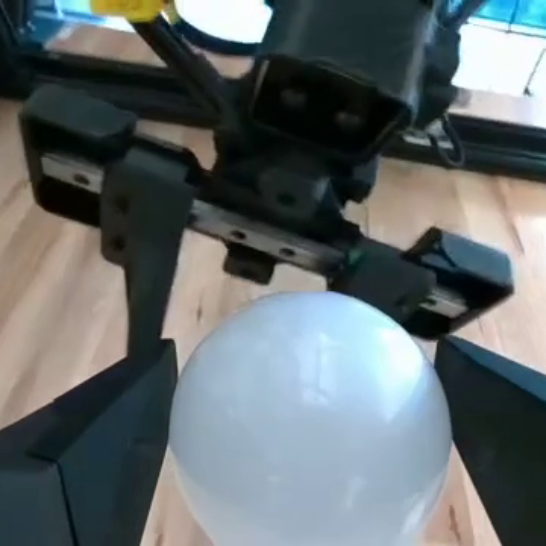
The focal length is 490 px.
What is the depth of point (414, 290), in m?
0.169
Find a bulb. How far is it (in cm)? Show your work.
Pixel: (310, 417)
Opposite edges: (172, 419), (448, 419)
Span in the image = 448 − 172 = 276 px
True span ≈ 5.4 cm
Distance = focal length × true span ÷ span in the image = 490 × 5.4 ÷ 276 = 9.6 cm
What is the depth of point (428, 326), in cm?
21.0
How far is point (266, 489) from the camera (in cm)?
8.8
